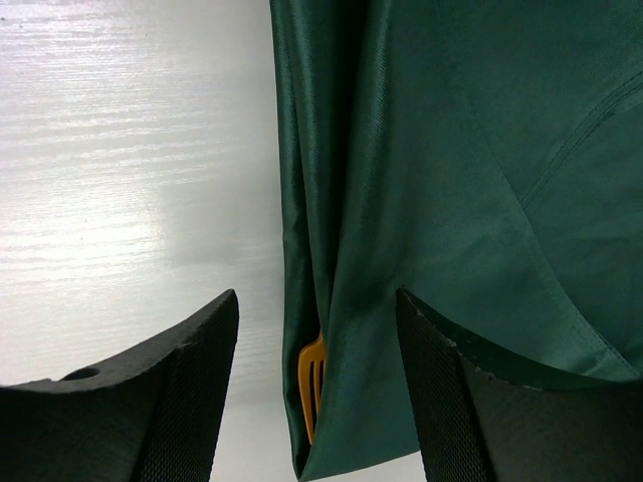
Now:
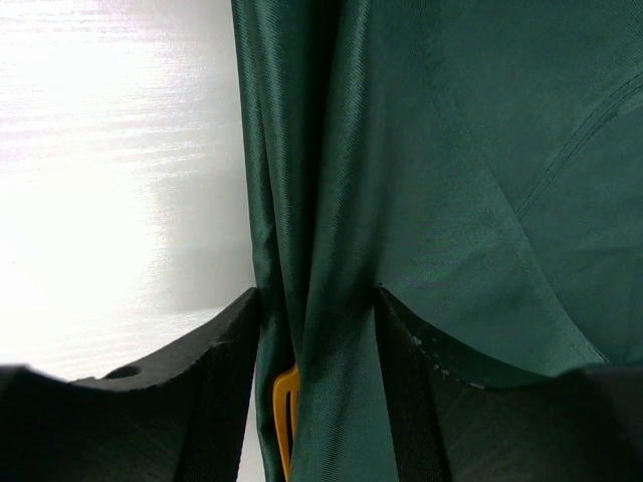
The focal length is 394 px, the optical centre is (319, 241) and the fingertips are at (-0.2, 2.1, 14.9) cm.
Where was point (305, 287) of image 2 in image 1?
[332, 264]
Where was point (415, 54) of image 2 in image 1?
[432, 59]
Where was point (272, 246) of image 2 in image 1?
[301, 227]
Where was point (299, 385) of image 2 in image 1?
[325, 355]
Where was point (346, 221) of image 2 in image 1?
[369, 205]
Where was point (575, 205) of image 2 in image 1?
[576, 196]
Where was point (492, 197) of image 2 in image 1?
[499, 187]
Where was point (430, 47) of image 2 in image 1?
[446, 52]
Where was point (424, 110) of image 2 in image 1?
[440, 109]
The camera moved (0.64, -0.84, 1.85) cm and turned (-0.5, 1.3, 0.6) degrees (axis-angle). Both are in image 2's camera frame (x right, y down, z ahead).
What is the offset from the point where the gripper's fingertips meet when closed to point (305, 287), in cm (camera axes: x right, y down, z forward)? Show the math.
Match in image 1: (332, 264)
Lens distortion: small
Without the rotation = (332, 264) rotated by (0.5, -1.3, -0.6) degrees = (323, 260)
Parallax in y = 260 - 287 = -27 px
Pixels from centre = 260 - 241 = 19 px
Depth = (focal length * move down - pixels from centre * move ahead) / parallax = (394 * (-0.84) - 19 * 1.85) / (-27) = (-330.96 - 35.15) / (-27) = -366.11 / (-27) = 13.6 cm
Right of the camera = (x - centre x) * depth / focal length = (305 - 319) * 13.6 / 394 = -0.5 cm
Down from the camera = (y - centre y) * depth / focal length = (287 - 241) * 13.6 / 394 = 1.6 cm
From the fingertips = (right, down, depth) - fingertips = (-0.5, 1.6, 13.6) - (-0.2, 2.1, 14.9) = (-0.3, -0.5, -1.3) cm
Between the fingers? maybe
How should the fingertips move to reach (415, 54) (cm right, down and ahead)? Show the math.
Match in image 1: (432, 59)
Lens distortion: small
Without the rotation = (432, 59) rotated by (0.5, -1.3, -0.6) degrees = (421, 55)
Parallax in x = 421 - 415 = 6 px, too small to triangulate
Depth ≈ 12.9 cm
Right of the camera = (x - centre x) * depth / focal length = (415 - 319) * 12.9 / 394 = 3.1 cm
Down from the camera = (y - centre y) * depth / focal length = (54 - 241) * 12.9 / 394 = -6.1 cm
From the fingertips = (right, down, depth) - fingertips = (3.1, -6.1, 12.9) - (-0.2, 2.1, 14.9) = (3.3, -8.2, -2.0) cm
Between the fingers? no
